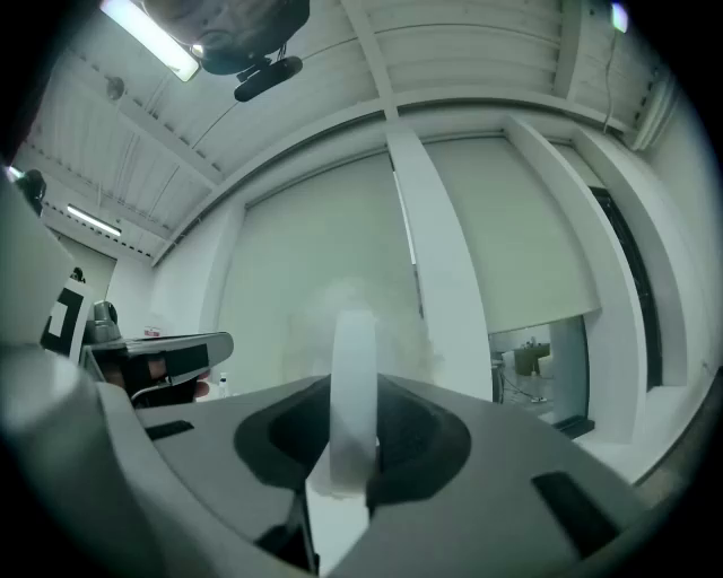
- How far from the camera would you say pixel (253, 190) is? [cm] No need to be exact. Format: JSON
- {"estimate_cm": 143}
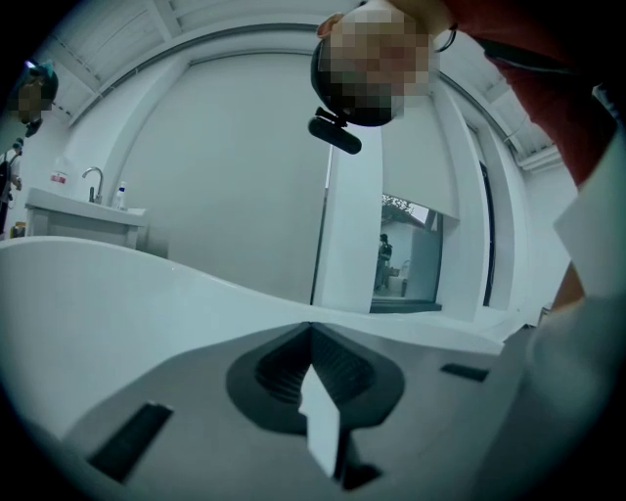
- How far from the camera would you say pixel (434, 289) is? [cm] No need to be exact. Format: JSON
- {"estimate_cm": 101}
